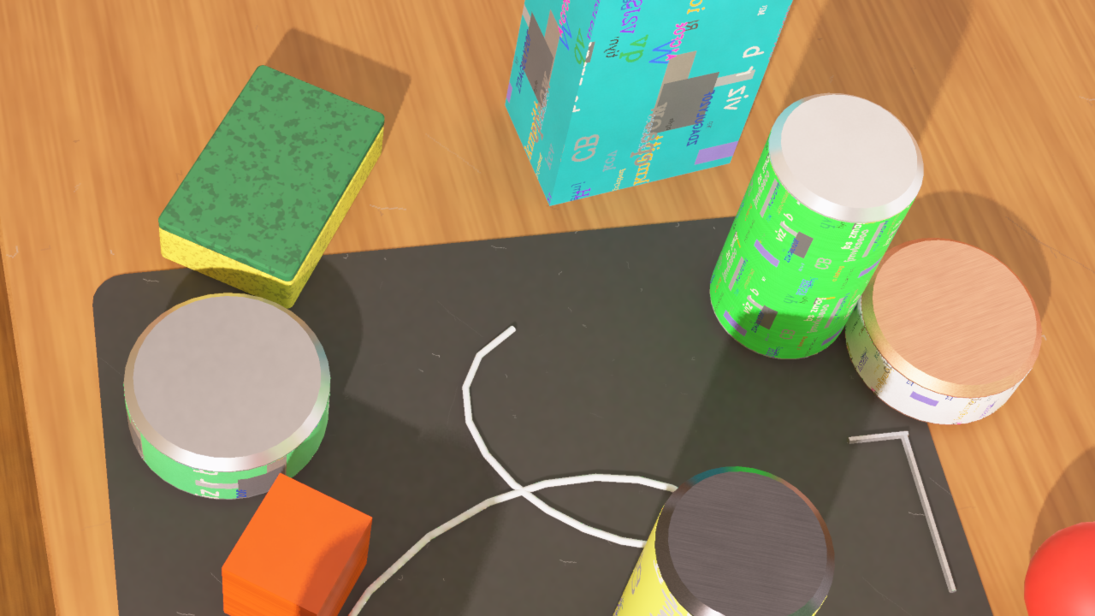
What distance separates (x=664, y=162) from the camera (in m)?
0.844

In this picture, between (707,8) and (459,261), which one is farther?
(459,261)

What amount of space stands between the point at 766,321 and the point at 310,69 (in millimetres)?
260

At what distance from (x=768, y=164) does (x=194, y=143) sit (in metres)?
0.280

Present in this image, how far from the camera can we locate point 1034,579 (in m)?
0.735

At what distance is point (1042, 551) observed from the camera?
74.0cm

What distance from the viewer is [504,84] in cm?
87.5

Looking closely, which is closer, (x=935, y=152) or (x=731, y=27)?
(x=731, y=27)

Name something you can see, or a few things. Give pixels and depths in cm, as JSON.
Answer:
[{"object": "block", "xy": [296, 554], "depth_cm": 68.0}]

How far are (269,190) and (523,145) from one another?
13.5 centimetres

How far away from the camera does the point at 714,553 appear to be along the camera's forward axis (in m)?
0.622

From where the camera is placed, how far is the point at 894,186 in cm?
71.9

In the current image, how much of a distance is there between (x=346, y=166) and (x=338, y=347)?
0.084 metres

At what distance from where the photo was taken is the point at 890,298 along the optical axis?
79.6 centimetres

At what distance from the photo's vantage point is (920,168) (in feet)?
2.388

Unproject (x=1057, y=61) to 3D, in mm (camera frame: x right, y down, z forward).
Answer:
(272, -132, 935)

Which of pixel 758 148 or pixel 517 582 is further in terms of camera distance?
pixel 758 148

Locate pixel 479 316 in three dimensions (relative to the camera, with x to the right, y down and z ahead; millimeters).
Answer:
(-31, 4, 802)
